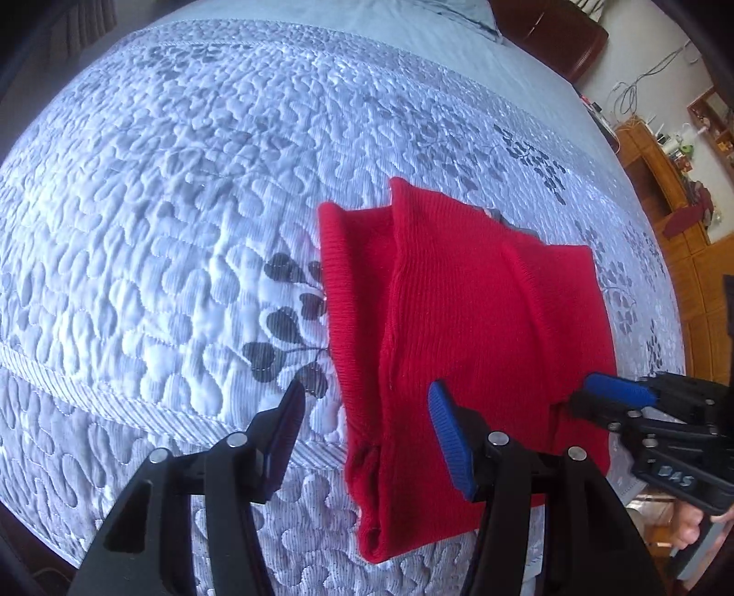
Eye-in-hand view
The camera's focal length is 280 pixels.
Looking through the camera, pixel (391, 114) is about 11 inches away.
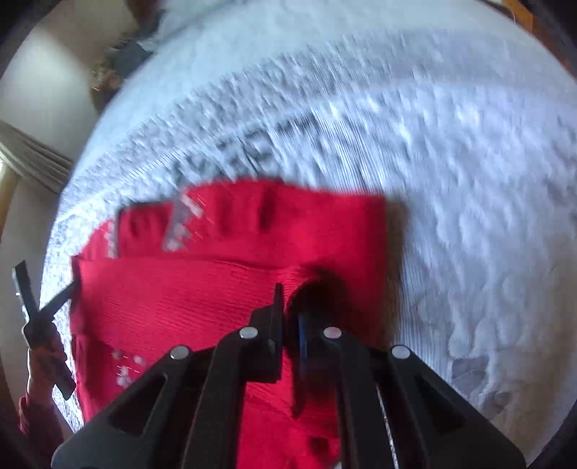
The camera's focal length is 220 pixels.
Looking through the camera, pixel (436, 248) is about 4 inches away.
